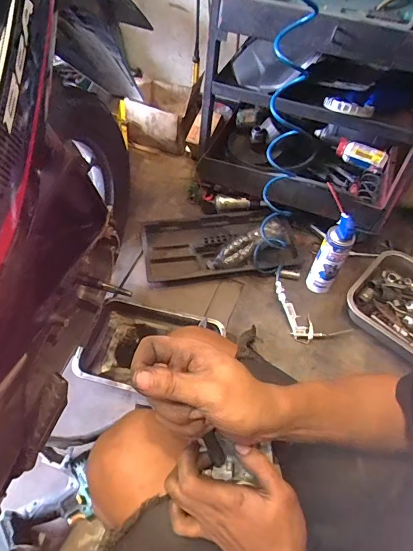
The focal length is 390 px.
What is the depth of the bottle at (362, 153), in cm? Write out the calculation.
Edge pixels: (336, 148), (386, 164)
True size ~ 15.9 cm
Apparent size = sqrt((386 - 336)**2 + (164 - 148)**2) = 52 px
Distance from the camera = focal length * true size / apparent size = 390 * 15.9 / 52 = 119.2 cm
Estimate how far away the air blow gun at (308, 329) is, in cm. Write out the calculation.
Edge pixels: (275, 282), (350, 332)
True size ~ 23.3 cm
Apparent size = sqrt((350 - 275)**2 + (332 - 282)**2) = 90 px
Distance from the camera = focal length * true size / apparent size = 390 * 23.3 / 90 = 101.0 cm
